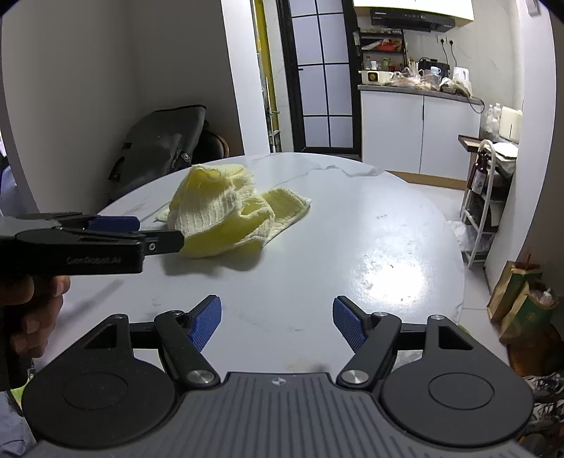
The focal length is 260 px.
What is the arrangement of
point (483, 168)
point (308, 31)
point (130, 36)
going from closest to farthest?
1. point (130, 36)
2. point (483, 168)
3. point (308, 31)

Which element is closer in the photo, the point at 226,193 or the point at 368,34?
the point at 226,193

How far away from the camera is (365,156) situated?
195.4 cm

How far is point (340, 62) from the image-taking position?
199.3 centimetres

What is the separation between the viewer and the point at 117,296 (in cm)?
23.0

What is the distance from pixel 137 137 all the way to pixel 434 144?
6.401 ft

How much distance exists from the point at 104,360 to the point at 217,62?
0.978 metres

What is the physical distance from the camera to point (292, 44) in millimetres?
2002

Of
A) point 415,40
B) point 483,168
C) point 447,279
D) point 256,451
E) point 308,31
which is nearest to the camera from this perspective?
point 256,451

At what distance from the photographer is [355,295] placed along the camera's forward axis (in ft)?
0.681

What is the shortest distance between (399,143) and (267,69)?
1.425m

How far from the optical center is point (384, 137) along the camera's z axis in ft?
5.905

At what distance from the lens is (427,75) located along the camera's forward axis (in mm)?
1496

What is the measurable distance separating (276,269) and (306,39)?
257.2cm

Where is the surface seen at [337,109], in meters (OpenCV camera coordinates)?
(0.564, -1.260, 2.286)

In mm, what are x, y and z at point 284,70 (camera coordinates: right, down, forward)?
(46, -1611, 2149)

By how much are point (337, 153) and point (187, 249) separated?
8.348 ft

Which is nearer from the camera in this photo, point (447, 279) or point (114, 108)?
point (447, 279)

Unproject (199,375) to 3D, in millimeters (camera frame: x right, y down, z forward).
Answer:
(-20, 34, 57)

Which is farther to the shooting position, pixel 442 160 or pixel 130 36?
pixel 442 160

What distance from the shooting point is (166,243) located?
189mm

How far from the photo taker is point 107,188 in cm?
86.2

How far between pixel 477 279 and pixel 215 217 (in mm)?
1364
